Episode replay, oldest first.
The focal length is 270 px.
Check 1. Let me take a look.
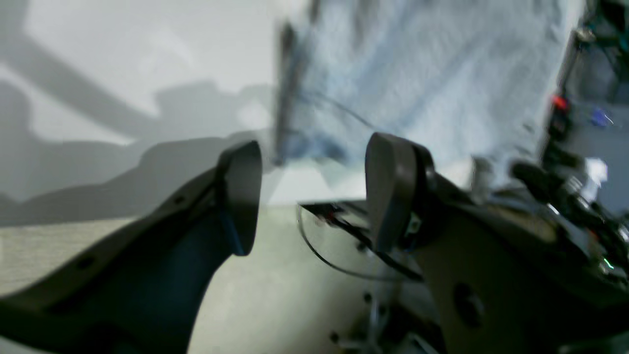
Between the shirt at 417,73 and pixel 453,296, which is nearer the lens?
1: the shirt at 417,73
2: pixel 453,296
2
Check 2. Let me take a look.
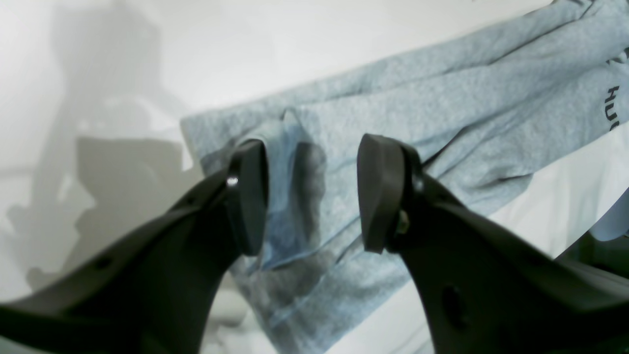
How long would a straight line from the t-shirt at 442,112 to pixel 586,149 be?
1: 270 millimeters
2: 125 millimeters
1
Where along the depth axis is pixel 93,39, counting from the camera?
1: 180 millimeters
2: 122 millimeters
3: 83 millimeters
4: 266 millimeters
2
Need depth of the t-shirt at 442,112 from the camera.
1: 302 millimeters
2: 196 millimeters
2
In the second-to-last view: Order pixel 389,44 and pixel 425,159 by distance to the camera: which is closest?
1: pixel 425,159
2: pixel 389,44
1
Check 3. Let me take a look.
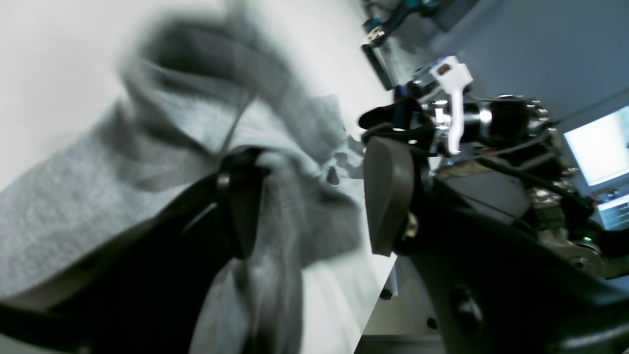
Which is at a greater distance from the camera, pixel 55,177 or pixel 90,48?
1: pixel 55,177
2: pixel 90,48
2
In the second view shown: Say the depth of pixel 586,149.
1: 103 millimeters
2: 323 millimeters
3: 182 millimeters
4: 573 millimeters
2
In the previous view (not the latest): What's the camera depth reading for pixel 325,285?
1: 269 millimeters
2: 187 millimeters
2
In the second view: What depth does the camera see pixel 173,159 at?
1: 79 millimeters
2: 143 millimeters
2
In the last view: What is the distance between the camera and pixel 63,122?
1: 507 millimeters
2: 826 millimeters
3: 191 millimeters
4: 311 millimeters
3
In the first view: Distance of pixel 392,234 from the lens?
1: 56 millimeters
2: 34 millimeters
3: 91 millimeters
3
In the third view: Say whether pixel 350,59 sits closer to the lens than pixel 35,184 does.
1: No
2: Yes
1
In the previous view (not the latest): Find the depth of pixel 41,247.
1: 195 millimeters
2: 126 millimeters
2
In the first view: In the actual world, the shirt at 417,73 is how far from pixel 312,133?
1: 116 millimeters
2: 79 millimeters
1
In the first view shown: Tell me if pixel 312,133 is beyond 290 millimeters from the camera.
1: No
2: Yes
1
